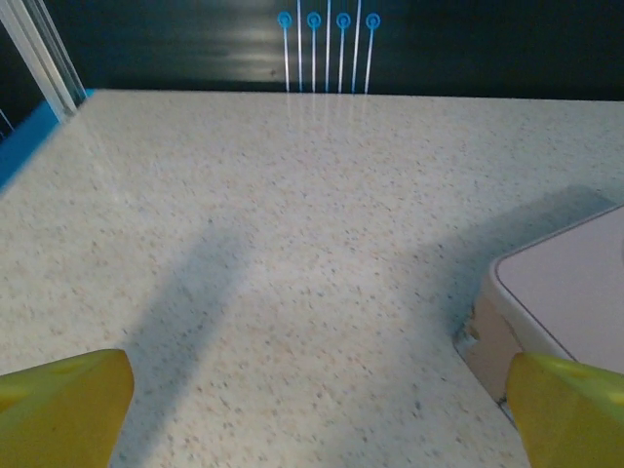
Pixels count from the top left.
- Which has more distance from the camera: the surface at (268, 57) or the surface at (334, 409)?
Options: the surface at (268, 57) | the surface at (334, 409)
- the surface at (268, 57)
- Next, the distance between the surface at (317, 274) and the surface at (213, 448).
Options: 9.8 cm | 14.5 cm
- 14.5 cm
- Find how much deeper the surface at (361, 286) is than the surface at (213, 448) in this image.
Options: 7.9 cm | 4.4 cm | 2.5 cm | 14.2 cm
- 7.9 cm
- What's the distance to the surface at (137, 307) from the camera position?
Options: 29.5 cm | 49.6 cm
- 29.5 cm
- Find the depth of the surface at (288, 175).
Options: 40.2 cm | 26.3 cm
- 40.2 cm
